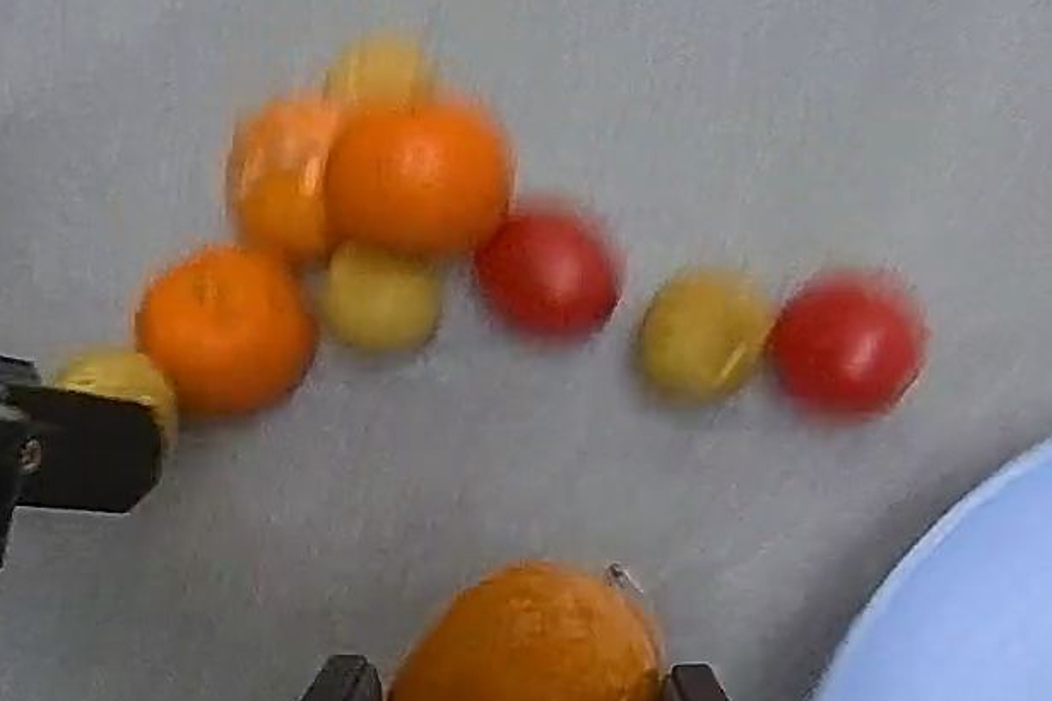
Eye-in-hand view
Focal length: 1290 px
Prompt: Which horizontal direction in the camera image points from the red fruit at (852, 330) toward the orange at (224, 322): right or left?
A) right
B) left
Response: B)

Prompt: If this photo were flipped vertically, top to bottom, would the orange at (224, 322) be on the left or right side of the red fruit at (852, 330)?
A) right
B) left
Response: B)

